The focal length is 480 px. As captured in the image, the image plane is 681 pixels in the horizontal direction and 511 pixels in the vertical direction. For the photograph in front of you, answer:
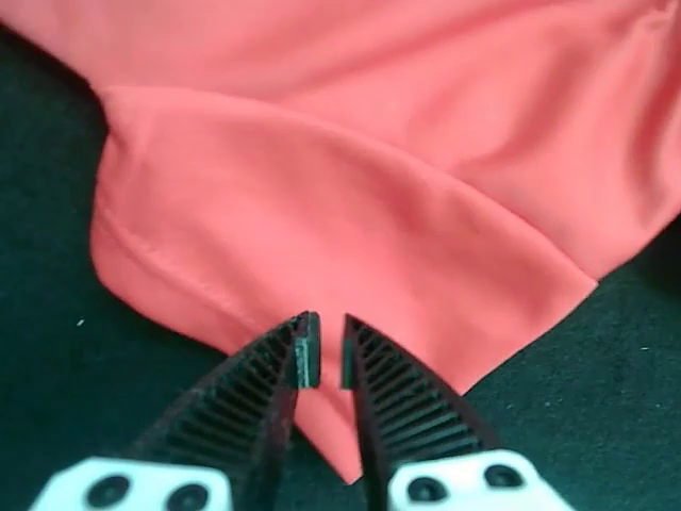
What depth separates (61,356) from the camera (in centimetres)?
14.4

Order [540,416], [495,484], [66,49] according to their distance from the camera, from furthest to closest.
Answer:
[540,416], [66,49], [495,484]

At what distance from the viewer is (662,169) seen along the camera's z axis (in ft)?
0.479

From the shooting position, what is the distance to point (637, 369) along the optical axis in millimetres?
168

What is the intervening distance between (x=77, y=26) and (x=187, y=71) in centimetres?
3.0

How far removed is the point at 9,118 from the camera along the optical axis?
125 millimetres

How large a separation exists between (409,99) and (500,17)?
3.4 cm

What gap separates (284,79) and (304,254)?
0.160 ft

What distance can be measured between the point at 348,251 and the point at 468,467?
0.254ft

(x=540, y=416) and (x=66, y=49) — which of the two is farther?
(x=540, y=416)

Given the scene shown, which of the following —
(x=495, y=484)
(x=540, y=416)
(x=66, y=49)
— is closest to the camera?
(x=495, y=484)

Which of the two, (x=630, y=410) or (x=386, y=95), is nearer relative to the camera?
(x=386, y=95)

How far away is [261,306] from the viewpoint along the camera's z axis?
13.8 cm

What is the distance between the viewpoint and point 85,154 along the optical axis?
0.130 m

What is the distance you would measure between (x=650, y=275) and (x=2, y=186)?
0.196m

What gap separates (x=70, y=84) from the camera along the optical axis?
12.5 centimetres

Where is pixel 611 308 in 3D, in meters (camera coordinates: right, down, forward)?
(0.086, 0.017, 0.160)

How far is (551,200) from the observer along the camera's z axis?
142mm

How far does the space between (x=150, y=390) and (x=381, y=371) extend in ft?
0.273

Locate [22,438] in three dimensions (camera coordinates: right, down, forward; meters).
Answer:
(-0.104, 0.057, 0.150)

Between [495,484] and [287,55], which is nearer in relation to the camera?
[495,484]

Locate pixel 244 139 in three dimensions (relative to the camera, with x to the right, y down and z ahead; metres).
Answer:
(-0.030, -0.032, 0.132)

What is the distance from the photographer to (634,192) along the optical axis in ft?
0.487
